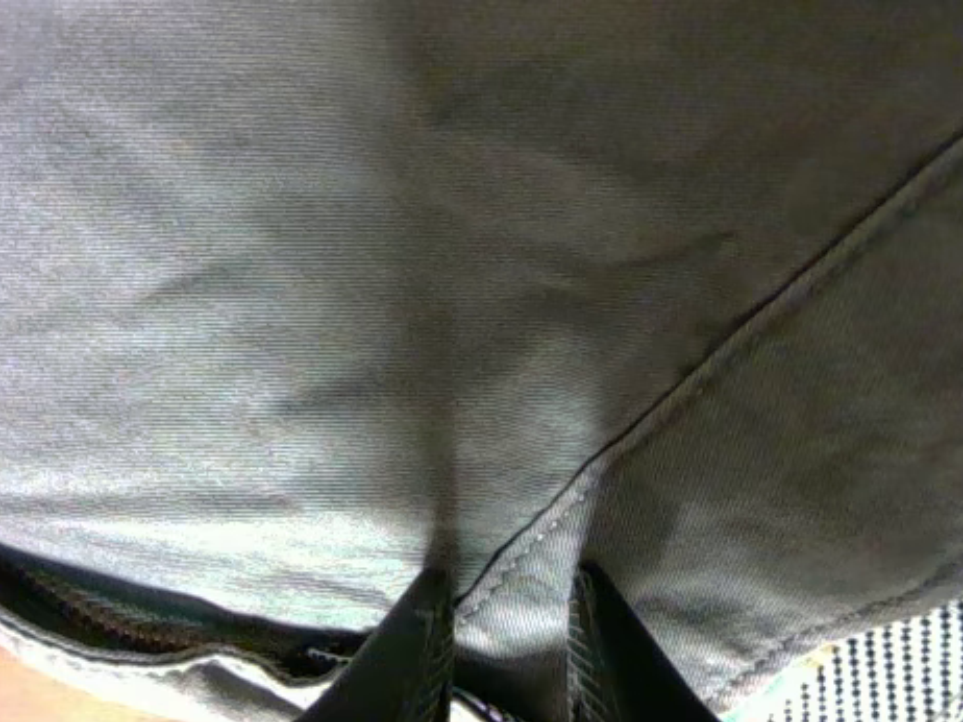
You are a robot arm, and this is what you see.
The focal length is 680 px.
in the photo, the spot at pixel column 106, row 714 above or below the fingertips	Below.
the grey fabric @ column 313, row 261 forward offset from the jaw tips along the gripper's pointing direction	0.022 m.
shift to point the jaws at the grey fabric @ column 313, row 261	Left: 0.028 m / up: 0.046 m.
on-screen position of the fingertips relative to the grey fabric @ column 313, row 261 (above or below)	Below.
